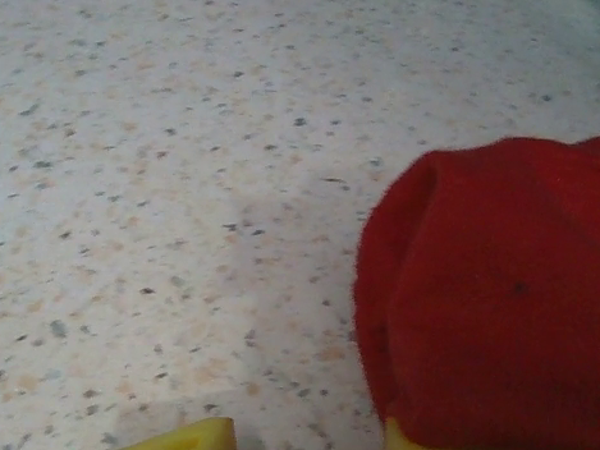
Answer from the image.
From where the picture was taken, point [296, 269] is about 12.5 cm away.
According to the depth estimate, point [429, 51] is 20.0 cm from the camera.
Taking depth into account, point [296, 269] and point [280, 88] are 7.0 cm apart.
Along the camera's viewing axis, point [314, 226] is 13.5 cm out.
